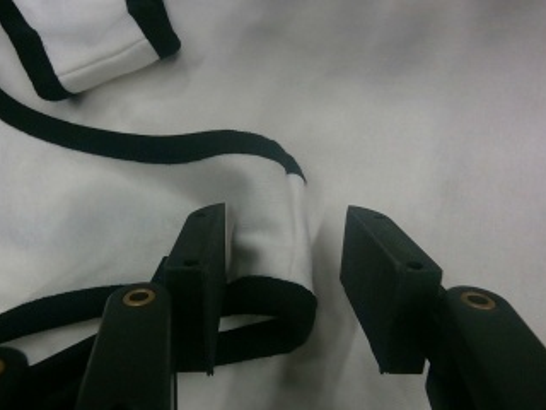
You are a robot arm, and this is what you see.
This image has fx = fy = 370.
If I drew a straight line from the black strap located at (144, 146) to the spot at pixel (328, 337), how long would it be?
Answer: 81 millimetres
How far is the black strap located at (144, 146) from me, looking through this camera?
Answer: Around 116 millimetres.
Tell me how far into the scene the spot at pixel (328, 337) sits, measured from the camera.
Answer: Depth: 105 millimetres.
